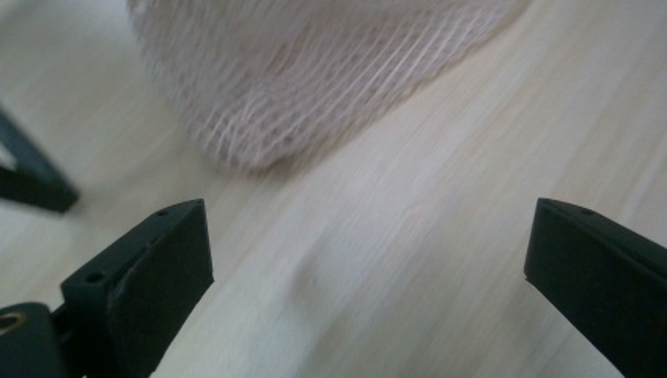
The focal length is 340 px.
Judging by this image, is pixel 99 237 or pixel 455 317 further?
pixel 99 237

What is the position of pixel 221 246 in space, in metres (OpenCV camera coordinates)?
(-0.050, 0.025, 0.151)

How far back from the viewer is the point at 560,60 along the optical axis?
5.89 inches

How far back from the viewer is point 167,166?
170 millimetres

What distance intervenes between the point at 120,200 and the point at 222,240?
2.40 inches

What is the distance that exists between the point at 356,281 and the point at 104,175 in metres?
0.140

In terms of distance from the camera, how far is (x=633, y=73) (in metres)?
0.142

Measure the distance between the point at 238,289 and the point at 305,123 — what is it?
2.99 inches

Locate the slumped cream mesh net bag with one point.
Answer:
[315, 77]

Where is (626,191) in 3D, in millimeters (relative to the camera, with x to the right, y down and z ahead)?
(110, 1, 127)

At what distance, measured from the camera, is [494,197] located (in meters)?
0.137

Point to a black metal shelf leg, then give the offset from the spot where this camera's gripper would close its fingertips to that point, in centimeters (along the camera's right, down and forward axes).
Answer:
(32,185), offset (-13.8, -0.9, 3.1)

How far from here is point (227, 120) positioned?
0.492ft

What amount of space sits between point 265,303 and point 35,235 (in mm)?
127

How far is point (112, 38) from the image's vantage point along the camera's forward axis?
0.208 metres

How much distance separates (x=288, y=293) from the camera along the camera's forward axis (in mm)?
139

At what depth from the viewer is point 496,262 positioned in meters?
0.128

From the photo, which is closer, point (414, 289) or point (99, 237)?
point (414, 289)

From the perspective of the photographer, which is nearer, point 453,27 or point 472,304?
point 472,304
